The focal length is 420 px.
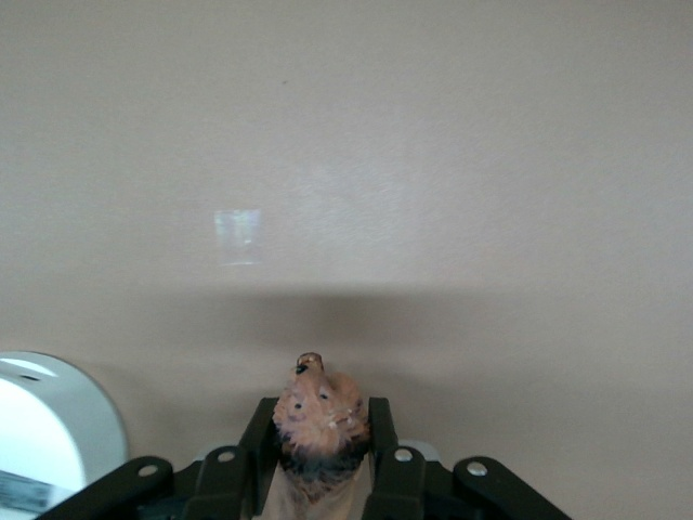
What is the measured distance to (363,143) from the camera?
226mm

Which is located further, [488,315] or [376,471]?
[488,315]

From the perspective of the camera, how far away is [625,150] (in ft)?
0.75

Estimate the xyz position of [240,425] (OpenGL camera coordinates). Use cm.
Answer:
(-6.0, -8.9, -23.1)

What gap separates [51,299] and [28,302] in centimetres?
1.2

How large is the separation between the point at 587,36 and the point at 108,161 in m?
0.27

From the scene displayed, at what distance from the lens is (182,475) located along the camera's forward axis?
116mm

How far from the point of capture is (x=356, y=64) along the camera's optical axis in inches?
8.83

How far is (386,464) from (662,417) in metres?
0.21

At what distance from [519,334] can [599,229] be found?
7.3 cm

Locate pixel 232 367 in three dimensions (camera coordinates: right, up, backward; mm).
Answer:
(-64, -56, -229)

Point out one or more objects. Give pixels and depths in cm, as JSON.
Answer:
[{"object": "lion statue", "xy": [321, 410], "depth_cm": 12.8}]

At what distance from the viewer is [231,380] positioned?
23.0cm

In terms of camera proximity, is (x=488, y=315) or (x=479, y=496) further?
(x=488, y=315)

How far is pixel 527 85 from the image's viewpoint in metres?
0.23

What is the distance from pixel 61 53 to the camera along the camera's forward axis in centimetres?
22.3

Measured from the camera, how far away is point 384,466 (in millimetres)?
113

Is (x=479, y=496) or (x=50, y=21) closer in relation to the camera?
(x=479, y=496)
